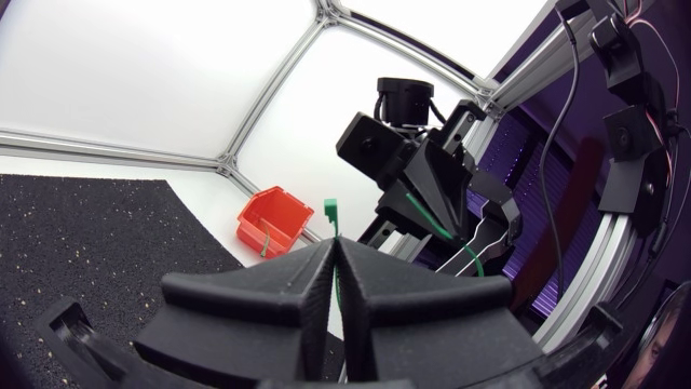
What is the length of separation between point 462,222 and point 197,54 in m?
0.698

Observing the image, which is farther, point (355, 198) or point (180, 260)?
point (355, 198)

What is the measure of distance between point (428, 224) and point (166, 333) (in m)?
0.132

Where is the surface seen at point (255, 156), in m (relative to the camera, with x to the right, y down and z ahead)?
(-0.307, -0.077, 0.905)

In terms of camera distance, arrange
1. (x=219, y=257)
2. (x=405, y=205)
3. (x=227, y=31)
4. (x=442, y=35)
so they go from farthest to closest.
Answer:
(x=442, y=35)
(x=227, y=31)
(x=219, y=257)
(x=405, y=205)

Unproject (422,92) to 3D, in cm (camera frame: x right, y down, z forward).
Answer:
(9.8, -9.4, 25.0)

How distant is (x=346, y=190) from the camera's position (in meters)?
0.827

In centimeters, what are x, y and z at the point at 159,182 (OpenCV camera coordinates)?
(-44.5, 1.5, 50.4)

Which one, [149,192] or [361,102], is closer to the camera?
[149,192]

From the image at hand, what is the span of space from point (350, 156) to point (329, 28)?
2.857 ft

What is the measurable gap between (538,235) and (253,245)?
275.9 cm

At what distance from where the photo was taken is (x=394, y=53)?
80.4 cm

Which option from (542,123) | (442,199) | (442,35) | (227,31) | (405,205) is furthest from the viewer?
(542,123)

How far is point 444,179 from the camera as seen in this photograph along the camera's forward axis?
0.167 meters

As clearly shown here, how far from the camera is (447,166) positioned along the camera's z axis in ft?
0.550

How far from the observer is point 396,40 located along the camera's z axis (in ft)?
2.576

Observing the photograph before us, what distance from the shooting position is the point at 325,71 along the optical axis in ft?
2.810

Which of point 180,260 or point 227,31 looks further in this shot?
point 227,31

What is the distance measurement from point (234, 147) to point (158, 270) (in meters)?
0.664

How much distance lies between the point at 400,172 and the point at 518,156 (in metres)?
2.800

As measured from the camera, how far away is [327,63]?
0.855 meters

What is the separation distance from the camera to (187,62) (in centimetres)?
51.6

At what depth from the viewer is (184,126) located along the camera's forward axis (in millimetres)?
647
